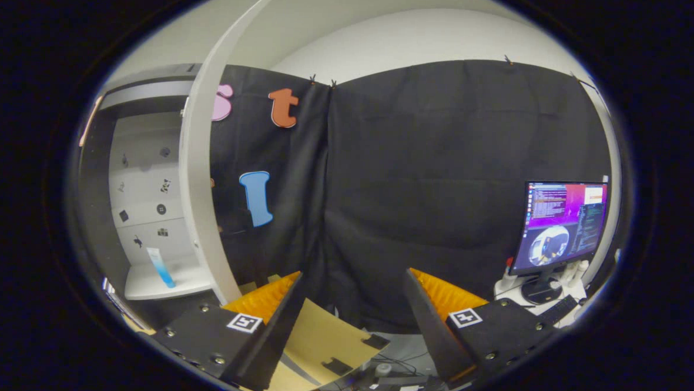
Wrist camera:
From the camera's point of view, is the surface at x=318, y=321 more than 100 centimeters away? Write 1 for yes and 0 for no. 0
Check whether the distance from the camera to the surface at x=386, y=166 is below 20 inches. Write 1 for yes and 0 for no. 0
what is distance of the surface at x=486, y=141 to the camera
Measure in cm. 64.1 centimeters
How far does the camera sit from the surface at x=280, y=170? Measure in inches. 42.4 inches
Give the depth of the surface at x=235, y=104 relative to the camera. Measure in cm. 79.8 centimeters
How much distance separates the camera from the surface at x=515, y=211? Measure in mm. 577 millimeters
